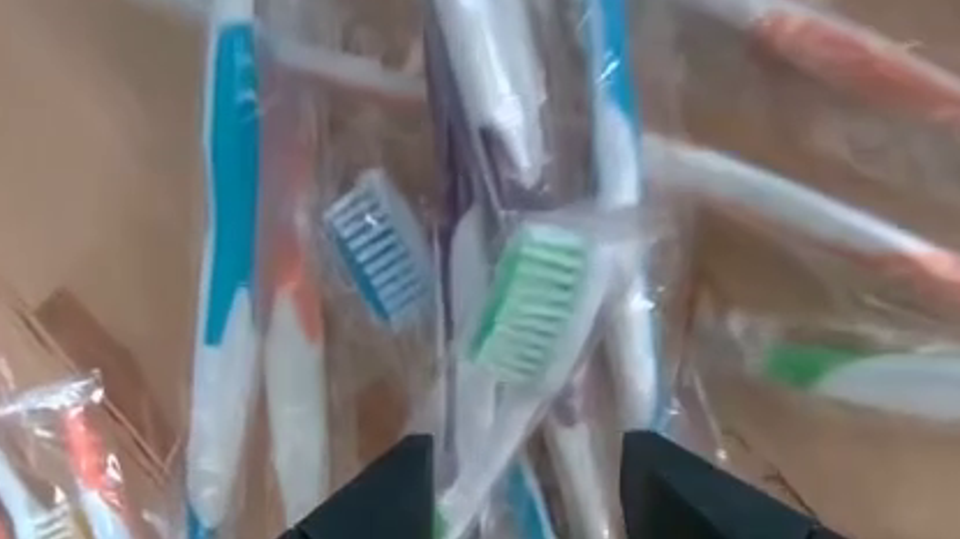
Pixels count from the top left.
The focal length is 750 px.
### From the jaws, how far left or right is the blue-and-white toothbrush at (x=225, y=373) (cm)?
Approximately 6.1 centimetres left.

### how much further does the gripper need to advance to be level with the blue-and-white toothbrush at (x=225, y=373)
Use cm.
4.6 centimetres along the approach axis.

